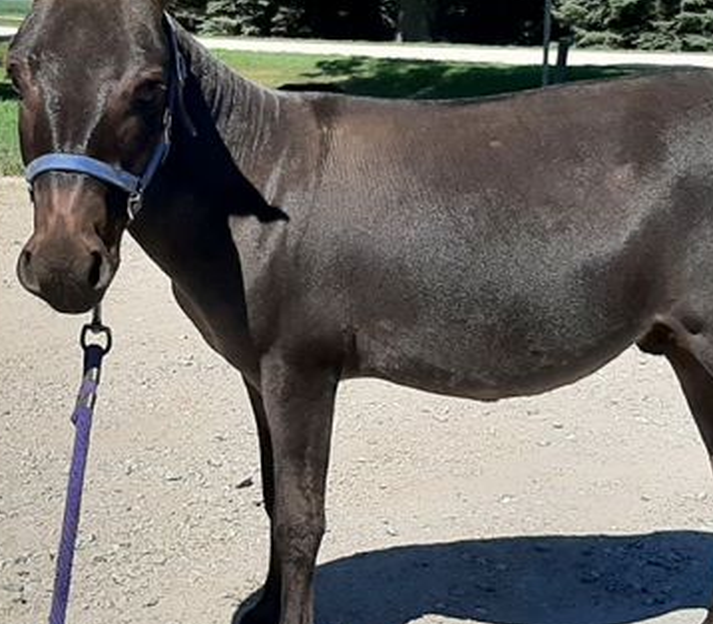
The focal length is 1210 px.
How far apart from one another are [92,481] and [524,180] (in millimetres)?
2930

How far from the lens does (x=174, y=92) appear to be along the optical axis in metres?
3.26

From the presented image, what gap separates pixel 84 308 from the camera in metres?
2.89

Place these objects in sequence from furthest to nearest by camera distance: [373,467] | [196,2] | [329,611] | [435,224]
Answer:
1. [196,2]
2. [373,467]
3. [329,611]
4. [435,224]

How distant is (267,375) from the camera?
364 cm

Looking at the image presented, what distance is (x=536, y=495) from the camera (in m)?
5.58

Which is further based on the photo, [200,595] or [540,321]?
[200,595]

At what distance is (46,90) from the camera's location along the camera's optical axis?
2.93 meters

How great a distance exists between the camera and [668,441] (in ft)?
20.5

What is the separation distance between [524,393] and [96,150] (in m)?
1.65

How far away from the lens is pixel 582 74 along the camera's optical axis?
821 inches

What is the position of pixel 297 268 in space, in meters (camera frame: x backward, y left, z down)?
(-3.58, 0.17, -0.13)

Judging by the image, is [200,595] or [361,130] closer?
[361,130]

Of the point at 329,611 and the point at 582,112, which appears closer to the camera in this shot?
the point at 582,112

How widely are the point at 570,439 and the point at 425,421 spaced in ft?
2.60

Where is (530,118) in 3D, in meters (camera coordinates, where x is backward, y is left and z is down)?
(-3.80, -0.55, -0.61)

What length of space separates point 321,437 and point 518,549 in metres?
1.69

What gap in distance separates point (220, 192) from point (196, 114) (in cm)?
24

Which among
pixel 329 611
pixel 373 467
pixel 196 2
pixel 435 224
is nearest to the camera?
pixel 435 224

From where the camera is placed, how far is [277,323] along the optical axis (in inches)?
142

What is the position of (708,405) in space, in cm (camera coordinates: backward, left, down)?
(-419, -123, 33)

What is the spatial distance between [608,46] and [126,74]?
2786cm

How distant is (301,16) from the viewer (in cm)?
3071
